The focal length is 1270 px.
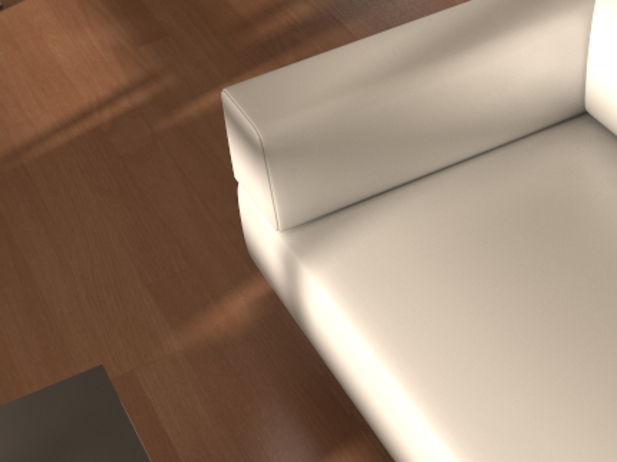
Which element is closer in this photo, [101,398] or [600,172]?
[101,398]

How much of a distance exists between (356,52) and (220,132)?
0.89m

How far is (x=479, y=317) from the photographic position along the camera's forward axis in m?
1.92

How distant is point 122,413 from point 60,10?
1821 millimetres

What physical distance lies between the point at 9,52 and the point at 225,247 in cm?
105

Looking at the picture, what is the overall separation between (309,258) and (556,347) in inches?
17.2

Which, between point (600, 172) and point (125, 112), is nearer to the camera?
point (600, 172)

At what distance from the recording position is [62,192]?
9.46 ft

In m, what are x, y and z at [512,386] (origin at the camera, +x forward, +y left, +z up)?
(1.81, -0.29, -0.22)

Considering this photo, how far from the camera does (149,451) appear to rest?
7.54 feet

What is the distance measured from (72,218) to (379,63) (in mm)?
973

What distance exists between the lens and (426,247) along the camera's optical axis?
2046 mm

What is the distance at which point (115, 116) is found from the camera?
10.1 ft

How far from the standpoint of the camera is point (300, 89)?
2.09 m

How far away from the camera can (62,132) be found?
3060 mm

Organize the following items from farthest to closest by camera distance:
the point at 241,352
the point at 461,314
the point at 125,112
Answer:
the point at 125,112, the point at 241,352, the point at 461,314

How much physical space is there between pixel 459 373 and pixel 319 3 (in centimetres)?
176

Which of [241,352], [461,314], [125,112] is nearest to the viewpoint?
[461,314]

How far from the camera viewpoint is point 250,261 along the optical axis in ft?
8.70

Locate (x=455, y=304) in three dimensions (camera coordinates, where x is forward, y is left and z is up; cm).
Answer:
(194, -22, -11)

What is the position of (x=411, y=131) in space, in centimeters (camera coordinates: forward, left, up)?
(213, -17, 17)

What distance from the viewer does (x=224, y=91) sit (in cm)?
212

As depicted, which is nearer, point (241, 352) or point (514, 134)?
point (514, 134)
